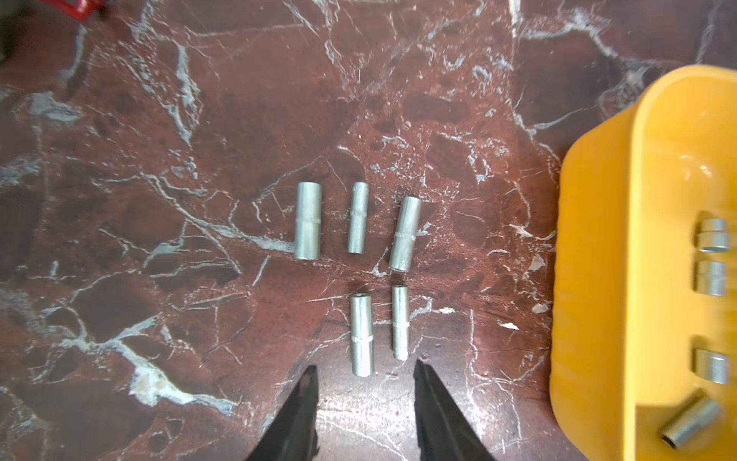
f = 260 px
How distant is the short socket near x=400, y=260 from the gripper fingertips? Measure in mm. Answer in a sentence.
Right now, the short socket near x=400, y=260 is 88 mm from the gripper tips.
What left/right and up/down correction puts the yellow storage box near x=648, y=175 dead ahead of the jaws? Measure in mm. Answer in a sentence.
In its own frame, the gripper should go toward the yellow storage box by 230 mm right and 30 mm up.
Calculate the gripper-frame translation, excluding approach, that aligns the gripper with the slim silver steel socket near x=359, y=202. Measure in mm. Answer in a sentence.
Getting the TCP in line with the slim silver steel socket near x=359, y=202 takes 6 mm left and 23 mm up.
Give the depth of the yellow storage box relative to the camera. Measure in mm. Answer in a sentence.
In camera coordinates, the yellow storage box has a depth of 211 mm.
